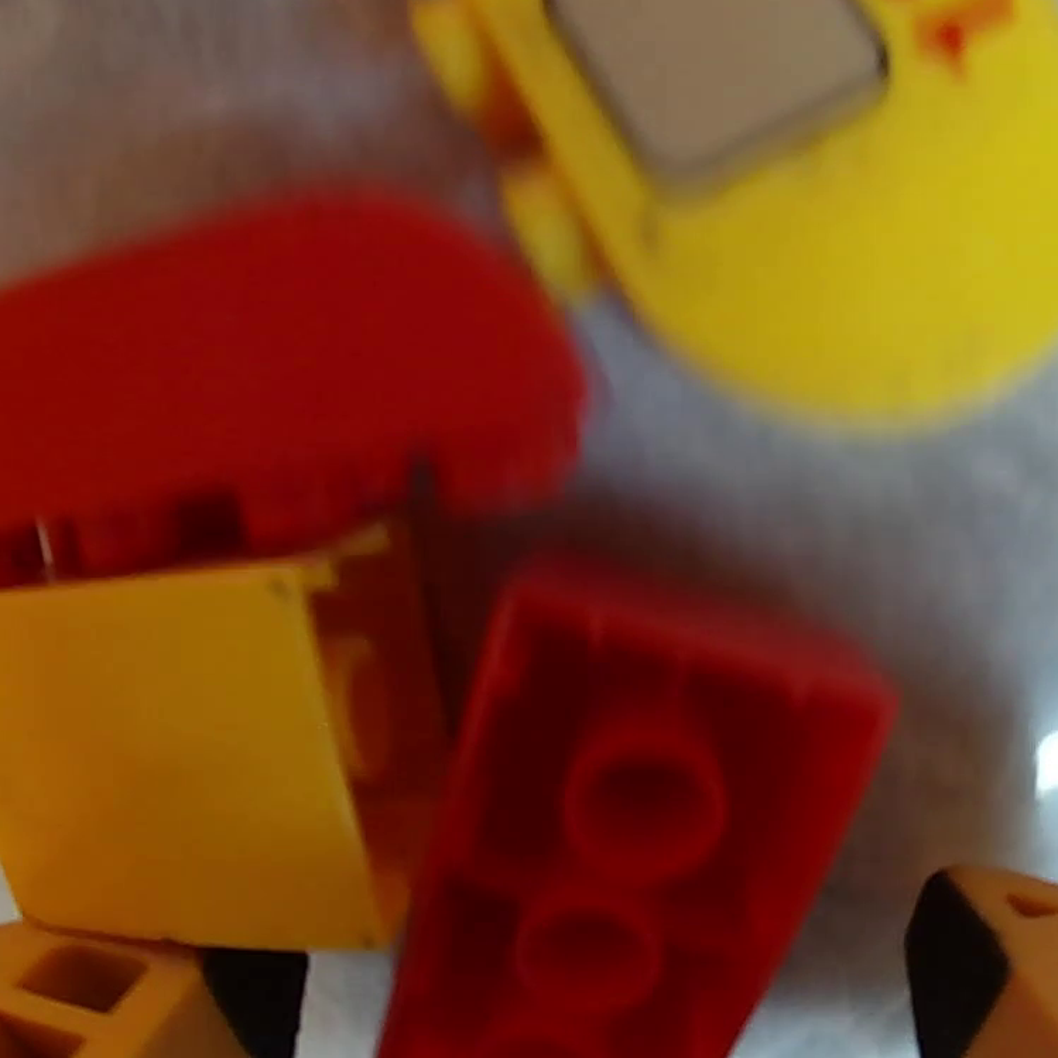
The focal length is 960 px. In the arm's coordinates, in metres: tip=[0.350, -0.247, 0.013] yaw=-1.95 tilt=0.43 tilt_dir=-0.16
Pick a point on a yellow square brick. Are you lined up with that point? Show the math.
Yellow square brick: pixel (163, 736)
Where the gripper would land: (533, 874)
Offset right in the image ≈ -0.025 m
Offset up in the image ≈ 0.025 m
Image right, in the arm's axes = (cos(yaw), sin(yaw)) = (cos(-1.95), sin(-1.95)) = (-0.370, -0.929)
Image up, in the arm's axes = (-sin(yaw), cos(yaw)) = (0.929, -0.370)
Move = offset right * image right + offset up * image up = -0.025 * (-0.370, -0.929) + 0.025 * (0.929, -0.370) = (0.032, 0.014) m
Goal = tip + move = (0.350, -0.247) + (0.032, 0.014) = (0.382, -0.233) m
Distance to move = sqrt(0.032^2 + 0.014^2) = 0.035 m
Lined up (within 0.02 m)? 0.035 >= 0.02, so no
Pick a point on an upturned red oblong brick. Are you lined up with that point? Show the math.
Upturned red oblong brick: pixel (602, 810)
Where the gripper would land: (533, 874)
Offset right in the image ≈ 0.008 m
Offset up in the image ≈ 0.016 m
Image right, in the arm's axes = (cos(yaw), sin(yaw)) = (cos(-1.95), sin(-1.95)) = (-0.370, -0.929)
Image up, in the arm's axes = (-sin(yaw), cos(yaw)) = (0.929, -0.370)
Move = offset right * image right + offset up * image up = 0.008 * (-0.370, -0.929) + 0.016 * (0.929, -0.370) = (0.012, -0.013) m
Goal = tip + move = (0.350, -0.247) + (0.012, -0.013) = (0.362, -0.260) m
Distance to move = sqrt(0.012^2 + (-0.013)^2) = 0.018 m
Lined up (within 0.02 m)? 0.018 < 0.02, so yes
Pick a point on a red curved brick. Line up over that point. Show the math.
Red curved brick: pixel (235, 358)
Where the gripper would land: (533, 874)
Offset right in the image ≈ -0.017 m
Offset up in the image ≈ 0.053 m
Image right, in the arm's axes = (cos(yaw), sin(yaw)) = (cos(-1.95), sin(-1.95)) = (-0.370, -0.929)
Image up, in the arm's axes = (-sin(yaw), cos(yaw)) = (0.929, -0.370)
Move = offset right * image right + offset up * image up = -0.017 * (-0.370, -0.929) + 0.053 * (0.929, -0.370) = (0.056, -0.004) m
Goal = tip + move = (0.350, -0.247) + (0.056, -0.004) = (0.406, -0.251) m
Distance to move = sqrt(0.056^2 + (-0.004)^2) = 0.056 m
Lined up before moving (within 0.02 m)? 0.056 >= 0.02, so no
